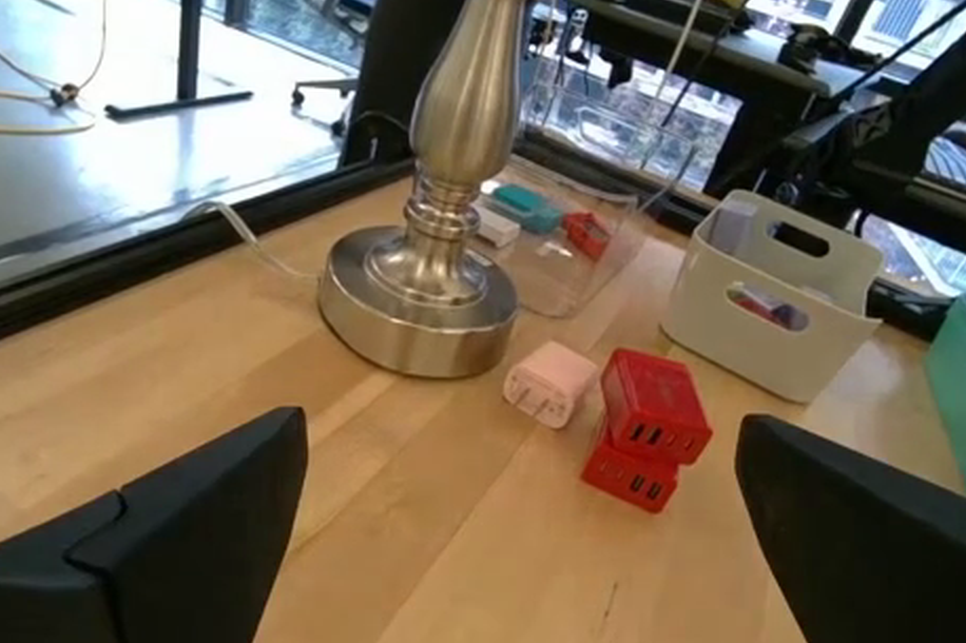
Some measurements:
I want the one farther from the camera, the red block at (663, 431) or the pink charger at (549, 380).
pink charger
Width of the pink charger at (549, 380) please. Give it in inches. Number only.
1.6
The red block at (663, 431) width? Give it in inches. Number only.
2.2
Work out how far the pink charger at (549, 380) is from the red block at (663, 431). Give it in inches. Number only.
3.0
